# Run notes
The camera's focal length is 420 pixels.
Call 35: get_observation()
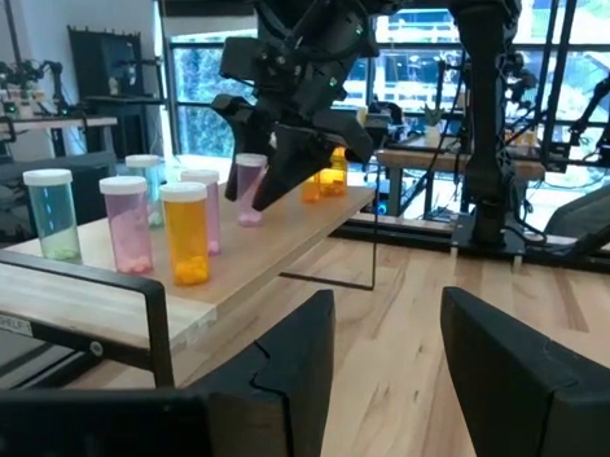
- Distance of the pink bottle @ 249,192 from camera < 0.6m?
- yes
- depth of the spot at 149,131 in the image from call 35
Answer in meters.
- 4.08m
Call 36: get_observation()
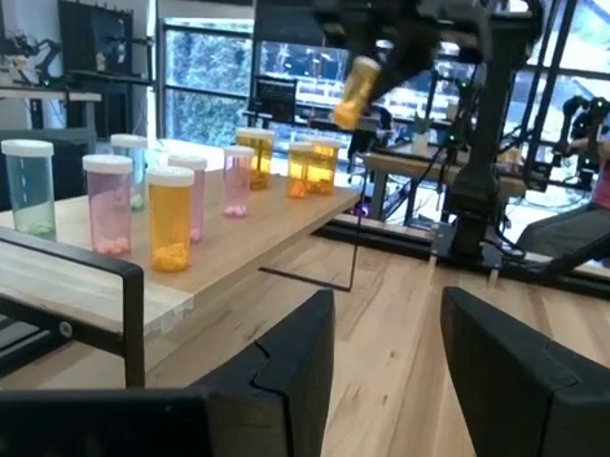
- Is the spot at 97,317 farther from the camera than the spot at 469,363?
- yes
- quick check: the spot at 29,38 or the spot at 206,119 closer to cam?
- the spot at 29,38
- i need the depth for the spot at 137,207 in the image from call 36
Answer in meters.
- 0.37m
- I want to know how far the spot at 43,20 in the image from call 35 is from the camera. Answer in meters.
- 3.76m
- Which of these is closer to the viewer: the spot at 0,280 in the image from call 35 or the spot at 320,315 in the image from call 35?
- the spot at 320,315 in the image from call 35
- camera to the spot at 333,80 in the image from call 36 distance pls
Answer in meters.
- 4.15m
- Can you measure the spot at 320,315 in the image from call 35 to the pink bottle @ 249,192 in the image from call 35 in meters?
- 0.31m
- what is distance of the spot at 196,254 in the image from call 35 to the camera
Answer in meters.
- 0.27m
